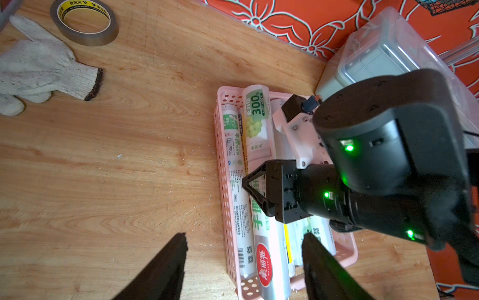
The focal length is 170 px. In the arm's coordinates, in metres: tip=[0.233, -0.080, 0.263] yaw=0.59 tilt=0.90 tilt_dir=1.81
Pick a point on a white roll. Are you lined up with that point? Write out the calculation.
White roll: pixel (266, 249)
Going straight down, the gripper lands at: (189, 221)
Gap right in the image ≈ 0.097 m
Gap up in the image ≈ -0.033 m
Image right, in the arm's axes = (cos(yaw), sin(yaw)) = (cos(0.59), sin(0.59)) = (0.831, 0.556)
Image up, in the arm's axes = (-sin(yaw), cos(yaw)) = (-0.556, 0.831)
Move = gap right × image right + gap up × image up = 0.097 × (0.831, 0.556) + (-0.033) × (-0.556, 0.831) = (0.099, 0.027) m
Goal = tip + move = (0.233, -0.080) + (0.099, 0.027) = (0.332, -0.053) m
Length of the move = √(0.099² + 0.027²) = 0.103 m
Lined up (within 0.02 m)? 0.103 ≥ 0.02, so no
